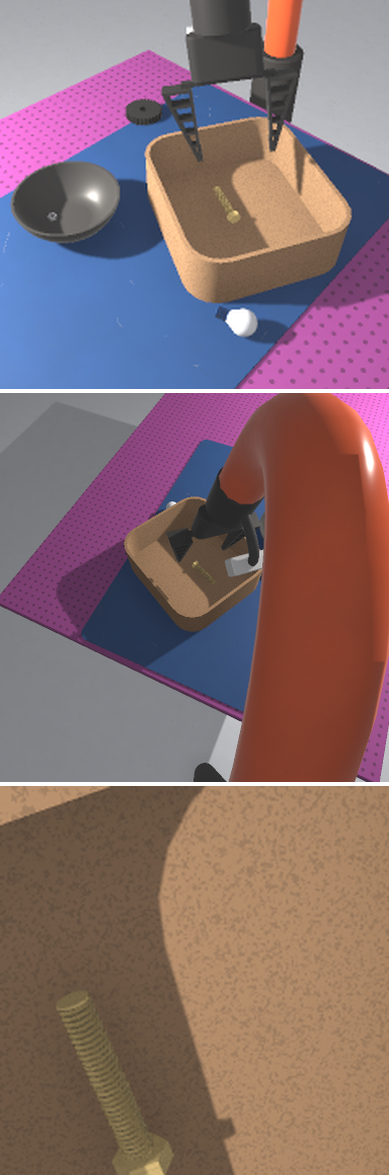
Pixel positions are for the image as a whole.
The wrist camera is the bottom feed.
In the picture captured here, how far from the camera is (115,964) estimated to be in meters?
0.192

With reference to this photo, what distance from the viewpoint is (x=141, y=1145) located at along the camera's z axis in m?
0.200

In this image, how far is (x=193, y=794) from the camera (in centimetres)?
18.1

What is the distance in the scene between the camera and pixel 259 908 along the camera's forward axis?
19.5cm
